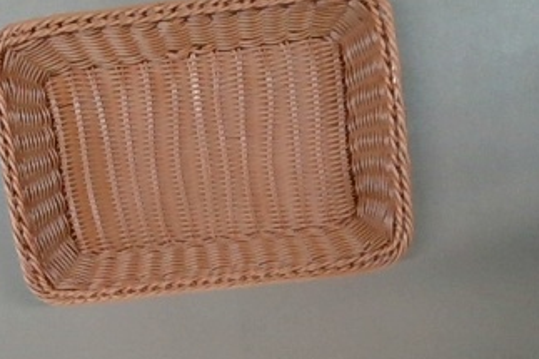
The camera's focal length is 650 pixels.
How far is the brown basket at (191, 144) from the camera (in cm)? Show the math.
Real size ≈ 34.3 cm
Edge pixels: (3, 167), (402, 119)
Size in the image = √((402 - 3)² + (167 - 119)²) = 402 px
Depth = focal length × real size / size in the image = 650 × 34.3 / 402 = 55.5 cm
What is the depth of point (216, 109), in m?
0.601
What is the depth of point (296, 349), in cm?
64.3
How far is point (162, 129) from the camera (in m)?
0.605
